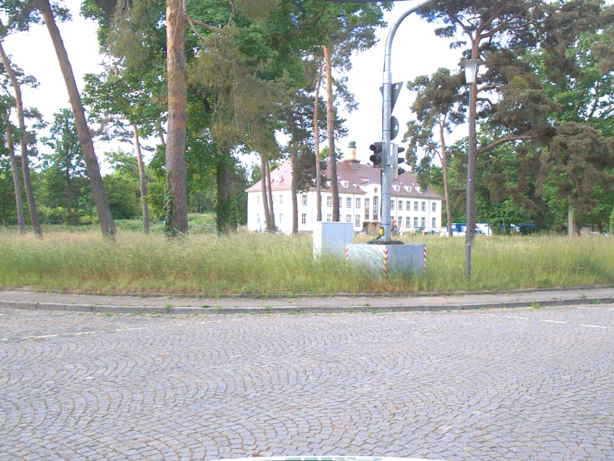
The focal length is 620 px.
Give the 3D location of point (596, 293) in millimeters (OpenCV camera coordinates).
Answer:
(7132, 1481, 15345)

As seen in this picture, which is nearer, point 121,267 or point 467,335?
point 467,335

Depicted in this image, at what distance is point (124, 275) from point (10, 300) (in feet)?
8.11

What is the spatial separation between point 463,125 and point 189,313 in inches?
915

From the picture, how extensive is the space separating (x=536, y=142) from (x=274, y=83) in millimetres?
15946

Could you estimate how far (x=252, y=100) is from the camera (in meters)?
15.5

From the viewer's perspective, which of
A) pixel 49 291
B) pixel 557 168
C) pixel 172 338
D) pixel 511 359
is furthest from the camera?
pixel 557 168

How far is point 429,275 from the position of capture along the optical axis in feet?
49.6

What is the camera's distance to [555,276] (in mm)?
16352

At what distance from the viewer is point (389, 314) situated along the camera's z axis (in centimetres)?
1185

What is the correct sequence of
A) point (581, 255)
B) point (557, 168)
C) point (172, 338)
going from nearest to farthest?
point (172, 338), point (581, 255), point (557, 168)

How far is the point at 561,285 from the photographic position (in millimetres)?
16109

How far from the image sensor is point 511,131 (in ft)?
99.7

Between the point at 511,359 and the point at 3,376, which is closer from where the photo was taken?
the point at 3,376

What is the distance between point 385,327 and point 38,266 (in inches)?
348

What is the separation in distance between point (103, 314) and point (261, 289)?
3.48 metres

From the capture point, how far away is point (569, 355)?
25.6 ft

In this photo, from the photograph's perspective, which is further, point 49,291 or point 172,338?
point 49,291

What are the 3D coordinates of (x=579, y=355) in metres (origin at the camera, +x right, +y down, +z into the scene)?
(3.38, 1.48, 7.73)

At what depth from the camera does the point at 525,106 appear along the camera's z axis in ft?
96.9

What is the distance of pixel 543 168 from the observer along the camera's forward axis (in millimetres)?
24900

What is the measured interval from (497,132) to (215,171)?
14.7 metres

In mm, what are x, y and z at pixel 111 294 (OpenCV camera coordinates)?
(-4273, 1319, 13489)
